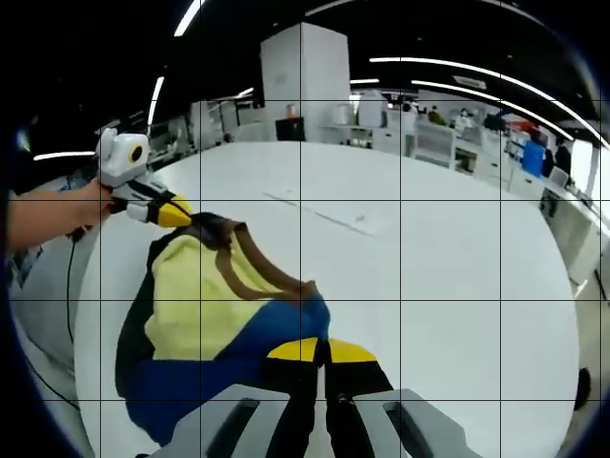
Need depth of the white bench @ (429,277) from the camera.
Roughly 0.226 m.
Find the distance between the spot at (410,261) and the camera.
The depth is 0.253 m.
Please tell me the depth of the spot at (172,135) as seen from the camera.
3.854 m, roughly.
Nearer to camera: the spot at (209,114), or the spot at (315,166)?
Pretty sure it's the spot at (315,166).
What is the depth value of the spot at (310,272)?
Maybe 0.252 m.
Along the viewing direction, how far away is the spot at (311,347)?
About 0.092 m from the camera.
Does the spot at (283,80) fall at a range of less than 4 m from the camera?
Yes
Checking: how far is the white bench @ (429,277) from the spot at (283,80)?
Somewhere around 3.301 m.
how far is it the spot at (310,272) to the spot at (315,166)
Around 0.480 m, point to point.
